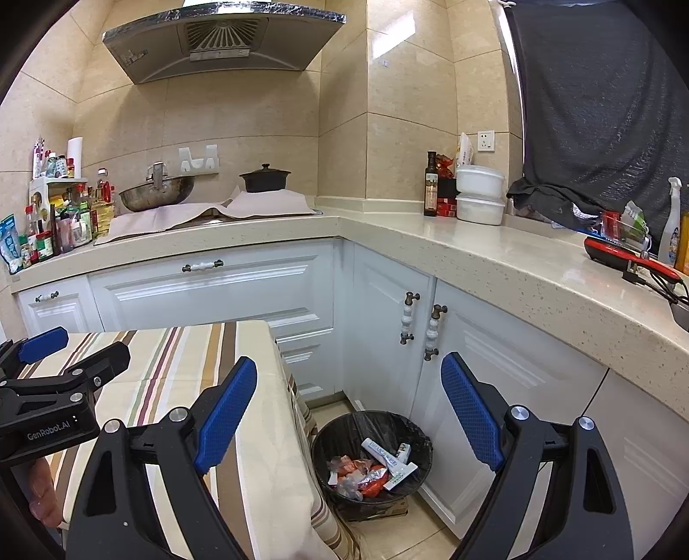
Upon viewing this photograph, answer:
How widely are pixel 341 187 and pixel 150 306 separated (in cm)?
82.2

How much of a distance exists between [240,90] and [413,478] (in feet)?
5.163

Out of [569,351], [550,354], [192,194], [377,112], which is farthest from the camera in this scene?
[192,194]

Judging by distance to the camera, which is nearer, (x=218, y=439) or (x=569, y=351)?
(x=218, y=439)

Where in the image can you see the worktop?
[495, 253]

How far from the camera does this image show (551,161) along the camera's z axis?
639mm

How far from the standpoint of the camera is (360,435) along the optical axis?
0.599 meters

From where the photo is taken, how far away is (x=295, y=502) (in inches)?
8.49

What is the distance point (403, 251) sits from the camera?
0.505 metres

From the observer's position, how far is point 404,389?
0.617 m

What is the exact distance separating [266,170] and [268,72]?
64.8 cm

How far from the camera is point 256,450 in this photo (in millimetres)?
278

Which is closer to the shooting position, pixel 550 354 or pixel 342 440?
pixel 550 354

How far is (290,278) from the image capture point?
77.8cm

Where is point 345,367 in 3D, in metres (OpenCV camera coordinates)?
(-0.008, 0.293, 0.972)

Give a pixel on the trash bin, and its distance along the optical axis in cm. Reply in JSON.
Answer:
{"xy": [373, 461], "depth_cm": 54.7}

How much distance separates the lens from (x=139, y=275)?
563 mm

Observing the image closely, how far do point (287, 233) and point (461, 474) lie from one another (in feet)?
2.443

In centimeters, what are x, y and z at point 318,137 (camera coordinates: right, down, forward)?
(-14.6, -76.4, 117.1)
